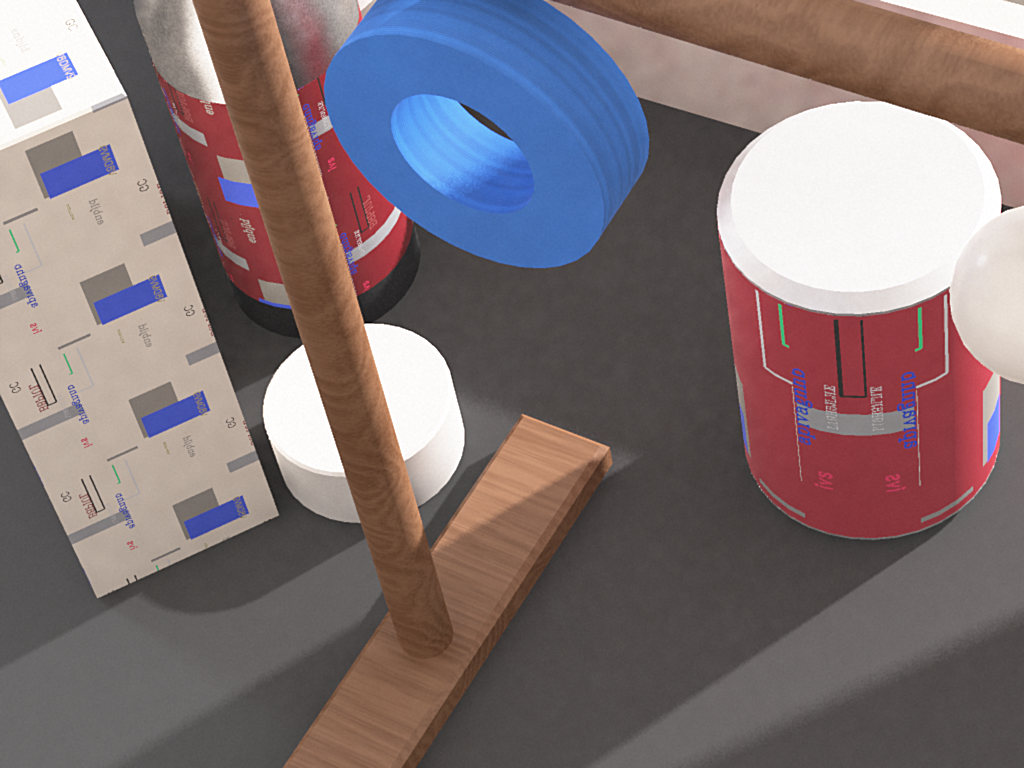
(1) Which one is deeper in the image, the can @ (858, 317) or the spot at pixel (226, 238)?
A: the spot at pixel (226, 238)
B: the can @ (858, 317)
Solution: A
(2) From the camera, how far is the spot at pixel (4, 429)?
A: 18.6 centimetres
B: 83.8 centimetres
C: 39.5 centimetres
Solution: B
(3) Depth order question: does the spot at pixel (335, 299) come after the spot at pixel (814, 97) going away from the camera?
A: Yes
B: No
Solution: B
